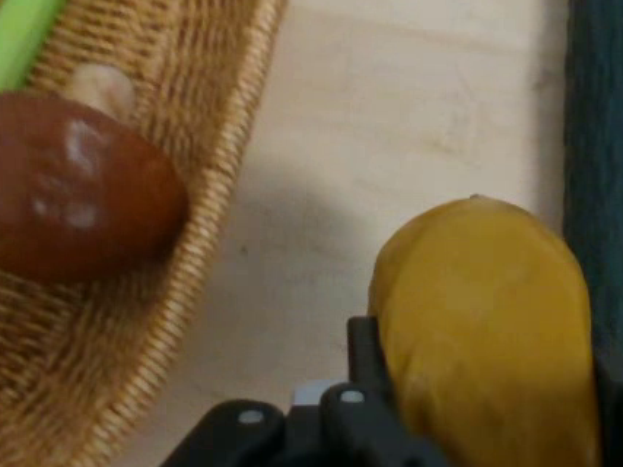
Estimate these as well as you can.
At which pixel can you see the basket, and how far away, in m? It may not be in the frame, in which case answer "null". -> x=177, y=307, 0.247 meters
camera to pixel x=610, y=279 distance pls
Answer in a sentence. -> Its depth is about 0.291 meters.
